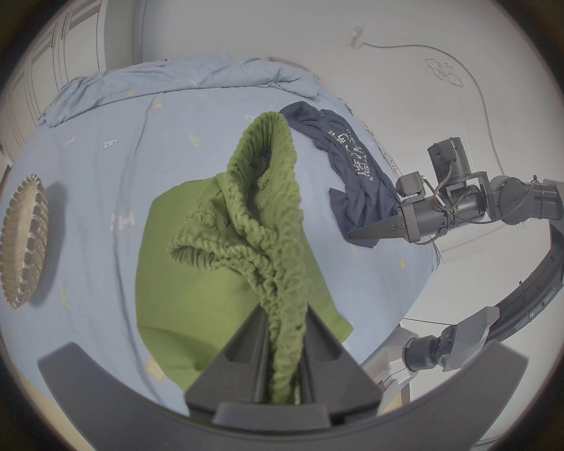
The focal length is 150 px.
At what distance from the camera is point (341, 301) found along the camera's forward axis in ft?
0.890

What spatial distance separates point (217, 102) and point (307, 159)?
0.360 metres

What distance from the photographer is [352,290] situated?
0.290m

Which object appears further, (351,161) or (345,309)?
(351,161)

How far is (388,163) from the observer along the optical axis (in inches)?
25.08

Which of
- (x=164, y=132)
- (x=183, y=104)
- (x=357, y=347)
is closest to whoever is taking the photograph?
(x=357, y=347)

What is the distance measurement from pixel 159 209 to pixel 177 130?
237 millimetres

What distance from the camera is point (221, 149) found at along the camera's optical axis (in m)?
0.317

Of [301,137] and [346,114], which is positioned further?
[346,114]

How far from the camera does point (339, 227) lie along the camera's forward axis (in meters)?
0.342

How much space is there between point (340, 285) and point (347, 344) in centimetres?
12.4

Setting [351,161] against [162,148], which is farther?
[351,161]

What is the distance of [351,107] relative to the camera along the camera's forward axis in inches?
30.68

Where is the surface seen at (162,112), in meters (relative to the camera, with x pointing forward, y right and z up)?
(0.300, -0.346, 0.327)

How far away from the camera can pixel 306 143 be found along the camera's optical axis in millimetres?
437

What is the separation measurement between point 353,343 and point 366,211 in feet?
1.036

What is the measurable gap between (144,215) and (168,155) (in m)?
0.148

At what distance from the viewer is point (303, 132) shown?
1.482 feet

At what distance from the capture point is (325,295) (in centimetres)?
25.0

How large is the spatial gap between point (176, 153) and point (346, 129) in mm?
641

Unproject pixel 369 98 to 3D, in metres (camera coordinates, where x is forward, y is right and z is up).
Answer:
(0.656, 0.521, 0.756)

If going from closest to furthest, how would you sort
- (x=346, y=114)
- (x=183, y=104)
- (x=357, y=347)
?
(x=357, y=347), (x=183, y=104), (x=346, y=114)

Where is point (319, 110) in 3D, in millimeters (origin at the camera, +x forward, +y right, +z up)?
(602, 179, 545)
